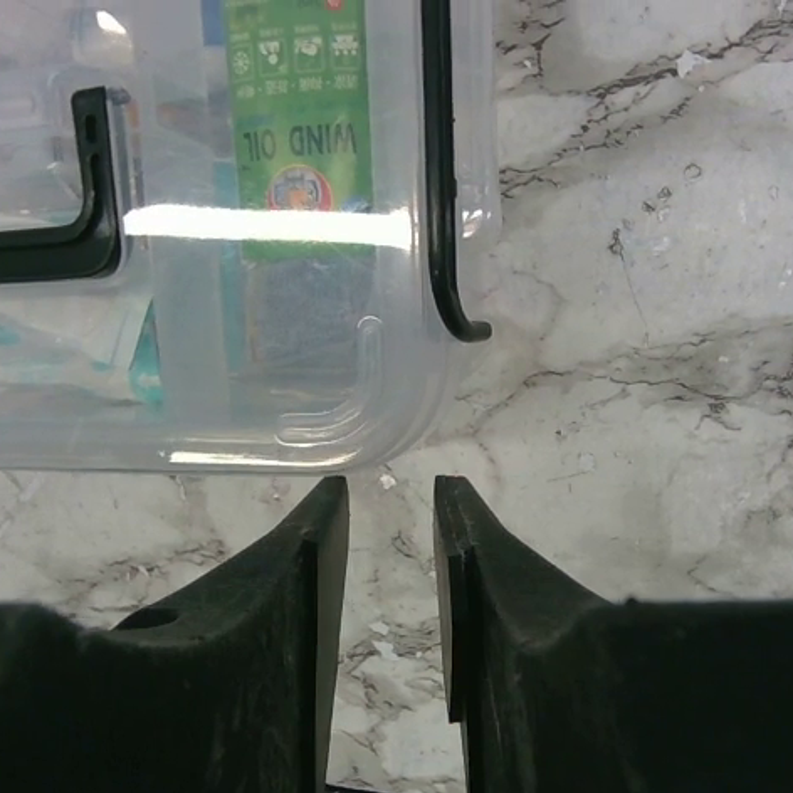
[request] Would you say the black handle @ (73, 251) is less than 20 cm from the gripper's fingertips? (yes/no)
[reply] Yes.
